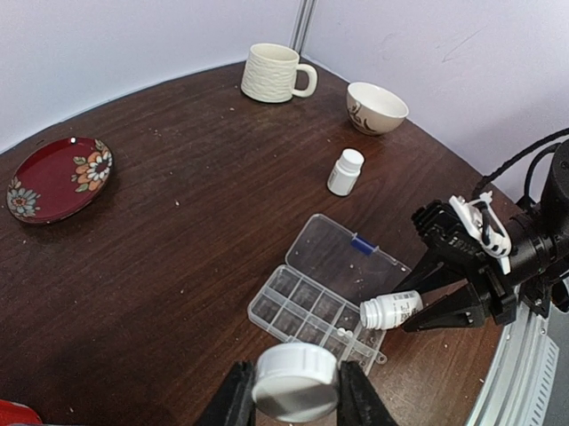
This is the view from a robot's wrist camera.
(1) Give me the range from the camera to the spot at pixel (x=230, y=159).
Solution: Estimated at 40.1 centimeters.
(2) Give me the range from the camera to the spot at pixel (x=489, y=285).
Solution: Estimated at 20.0 centimeters.
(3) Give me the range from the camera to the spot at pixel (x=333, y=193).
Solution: Estimated at 40.1 centimeters.
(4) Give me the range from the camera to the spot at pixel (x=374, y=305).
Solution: Estimated at 25.4 centimeters.
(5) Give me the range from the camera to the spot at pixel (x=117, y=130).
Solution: Estimated at 39.5 centimeters.
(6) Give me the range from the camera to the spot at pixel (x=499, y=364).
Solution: Estimated at 28.4 centimeters.
